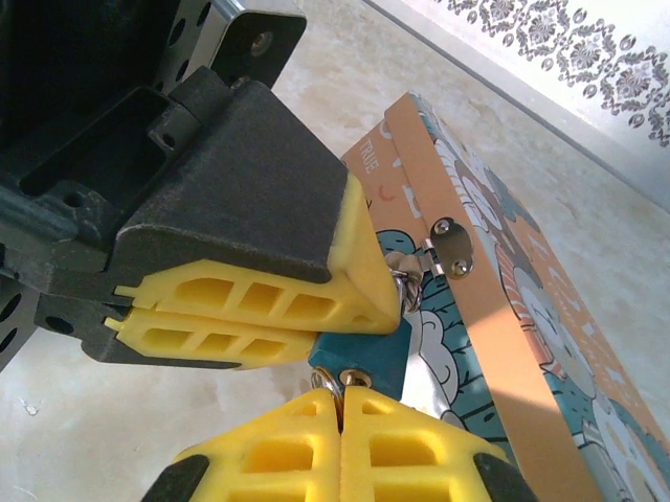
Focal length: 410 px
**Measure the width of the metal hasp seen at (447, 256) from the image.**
0.6 inches

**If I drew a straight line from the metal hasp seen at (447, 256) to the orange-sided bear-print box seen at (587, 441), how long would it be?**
2.3 inches

